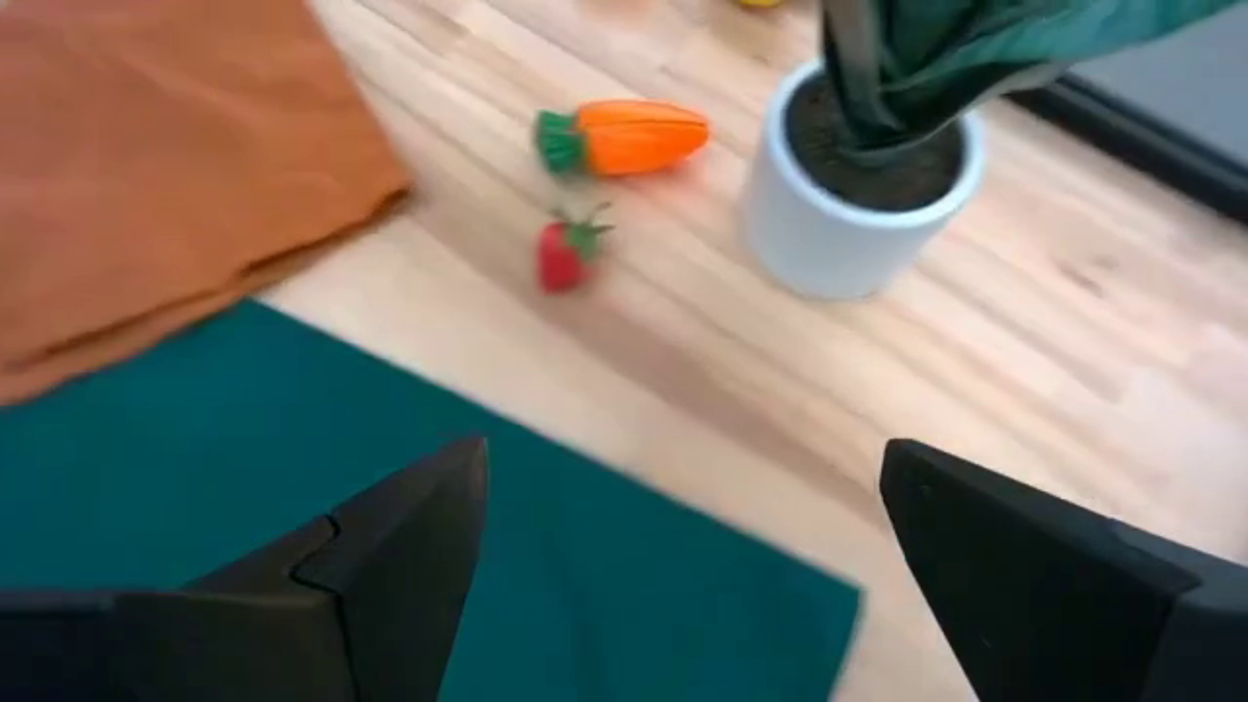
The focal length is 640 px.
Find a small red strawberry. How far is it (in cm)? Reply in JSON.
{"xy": [570, 234], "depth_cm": 31.0}
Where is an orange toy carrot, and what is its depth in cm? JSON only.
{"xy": [626, 137], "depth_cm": 32.6}
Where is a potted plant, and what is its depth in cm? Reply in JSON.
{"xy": [868, 162], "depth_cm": 26.8}
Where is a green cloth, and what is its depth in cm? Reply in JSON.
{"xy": [180, 457], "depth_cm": 29.7}
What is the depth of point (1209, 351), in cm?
32.3
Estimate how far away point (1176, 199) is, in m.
0.353
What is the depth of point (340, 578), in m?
0.061
